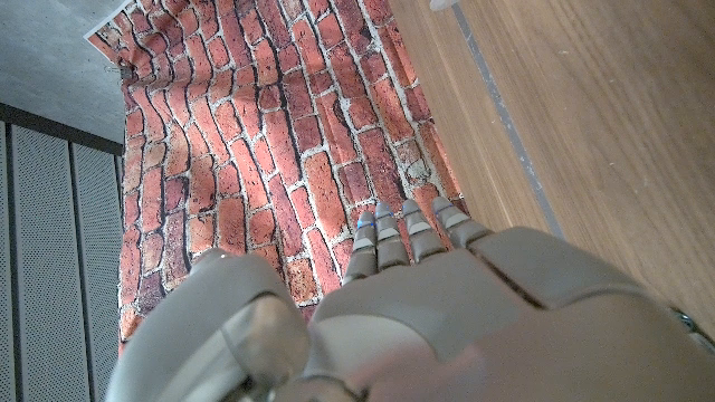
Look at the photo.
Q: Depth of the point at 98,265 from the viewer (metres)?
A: 1.187m
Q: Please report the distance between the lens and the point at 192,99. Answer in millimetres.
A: 710mm
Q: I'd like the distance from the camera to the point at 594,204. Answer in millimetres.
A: 204mm
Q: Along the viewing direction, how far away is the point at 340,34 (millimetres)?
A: 703mm
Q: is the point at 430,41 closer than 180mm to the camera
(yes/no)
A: no
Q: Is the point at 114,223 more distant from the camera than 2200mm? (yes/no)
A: no
